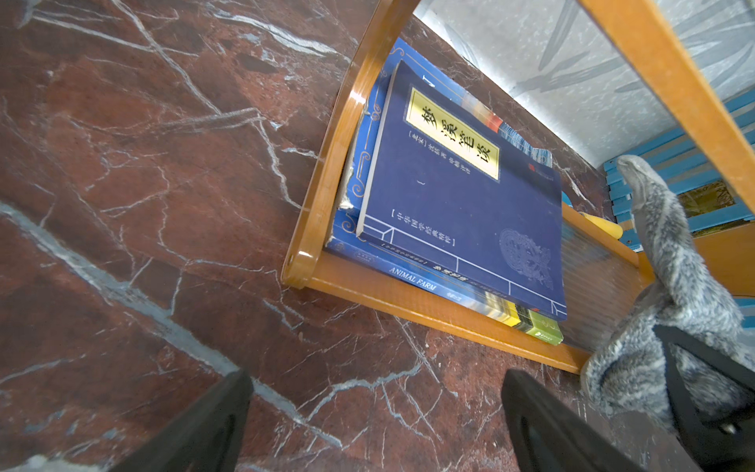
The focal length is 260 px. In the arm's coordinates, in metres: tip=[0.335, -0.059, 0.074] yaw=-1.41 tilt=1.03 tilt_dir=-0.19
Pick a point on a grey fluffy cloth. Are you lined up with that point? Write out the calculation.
Grey fluffy cloth: at (670, 286)
Spot straight below the gripper: (317, 381)
Offset right in the image ≈ 0.217 m
Offset up in the image ≈ 0.054 m
Image right, in the arm's axes = (cos(yaw), sin(yaw)) = (cos(-1.41), sin(-1.41)) = (0.160, -0.987)
Image up, in the arm's axes = (-sin(yaw), cos(yaw)) = (0.987, 0.160)
Move = offset right × image right + offset up × image up = 0.217 × (0.160, -0.987) + 0.054 × (0.987, 0.160) = (0.088, -0.206) m
Target = tip + move = (0.335, -0.059) + (0.088, -0.206) = (0.423, -0.265) m
Length of the move = √(0.088² + (-0.206)²) = 0.224 m
Lined up (within 0.02 m)? 0.224 ≥ 0.02, so no
